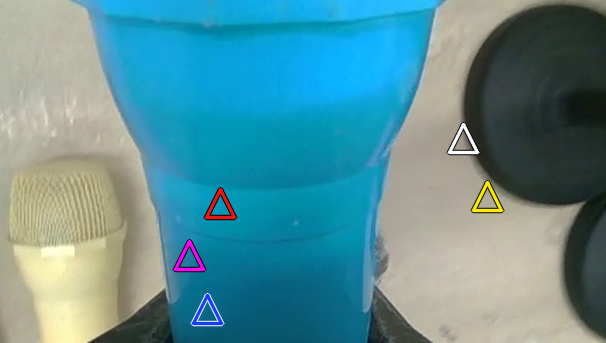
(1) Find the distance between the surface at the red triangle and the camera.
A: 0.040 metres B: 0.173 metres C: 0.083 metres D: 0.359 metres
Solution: C
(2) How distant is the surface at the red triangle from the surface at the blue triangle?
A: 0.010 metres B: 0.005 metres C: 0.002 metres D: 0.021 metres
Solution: D
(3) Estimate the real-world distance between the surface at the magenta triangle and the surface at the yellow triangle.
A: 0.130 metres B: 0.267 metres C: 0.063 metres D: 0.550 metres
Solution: B
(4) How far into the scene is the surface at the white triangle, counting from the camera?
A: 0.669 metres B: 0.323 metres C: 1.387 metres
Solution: B
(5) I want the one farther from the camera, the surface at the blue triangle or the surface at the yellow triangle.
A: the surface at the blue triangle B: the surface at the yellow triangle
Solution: B
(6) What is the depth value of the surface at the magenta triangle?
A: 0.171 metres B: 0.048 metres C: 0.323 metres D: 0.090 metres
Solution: D
